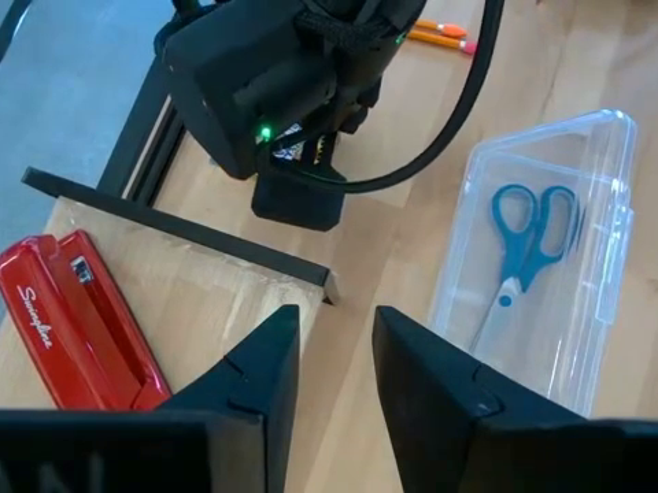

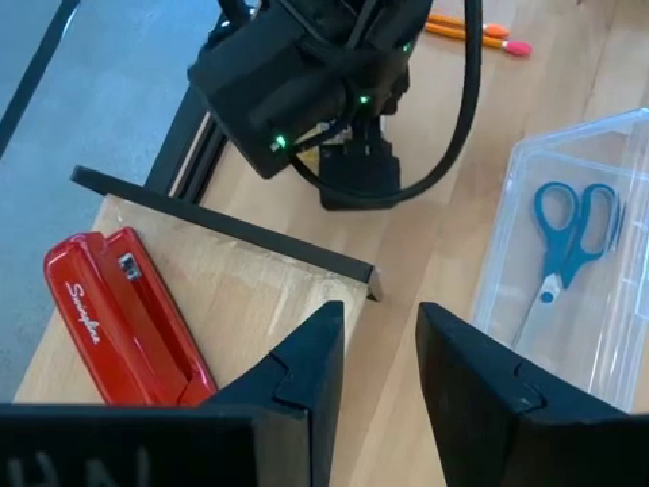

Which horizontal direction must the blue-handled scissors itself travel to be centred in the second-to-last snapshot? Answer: left
